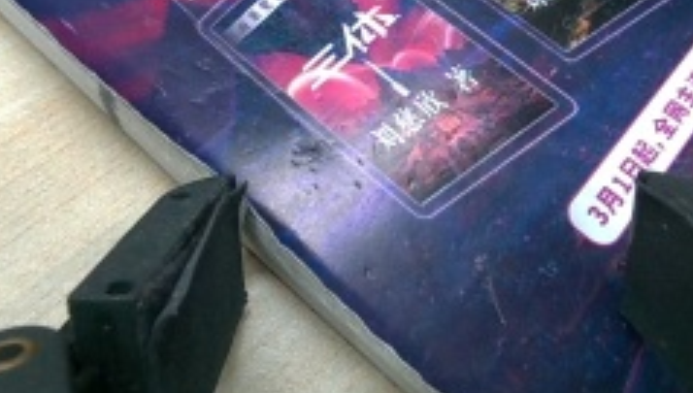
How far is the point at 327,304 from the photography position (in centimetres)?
9.6

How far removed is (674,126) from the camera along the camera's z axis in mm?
106

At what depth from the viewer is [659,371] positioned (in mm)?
89

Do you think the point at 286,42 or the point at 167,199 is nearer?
the point at 167,199

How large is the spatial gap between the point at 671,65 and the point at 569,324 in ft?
0.186

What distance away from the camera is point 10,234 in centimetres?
11.0

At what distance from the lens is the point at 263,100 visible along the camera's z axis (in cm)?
10.1

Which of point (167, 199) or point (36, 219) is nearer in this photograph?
point (167, 199)

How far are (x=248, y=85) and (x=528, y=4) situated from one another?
57 millimetres

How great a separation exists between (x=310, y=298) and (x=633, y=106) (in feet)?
0.213

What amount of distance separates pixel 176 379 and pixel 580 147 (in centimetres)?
7.1

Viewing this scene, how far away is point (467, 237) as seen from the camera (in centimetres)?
9.4

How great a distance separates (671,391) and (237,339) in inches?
2.62

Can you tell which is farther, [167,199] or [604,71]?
[604,71]

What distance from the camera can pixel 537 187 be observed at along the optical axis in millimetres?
98

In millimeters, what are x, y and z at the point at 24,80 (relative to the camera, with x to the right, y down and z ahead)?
(-62, -22, 123)

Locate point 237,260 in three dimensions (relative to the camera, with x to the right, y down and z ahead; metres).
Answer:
(-0.015, 0.009, 0.089)

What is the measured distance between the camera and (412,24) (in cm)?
11.2

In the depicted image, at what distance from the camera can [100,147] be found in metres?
0.119

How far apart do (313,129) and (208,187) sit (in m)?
0.021

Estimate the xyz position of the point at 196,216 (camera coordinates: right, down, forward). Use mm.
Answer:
(-18, 2, 79)
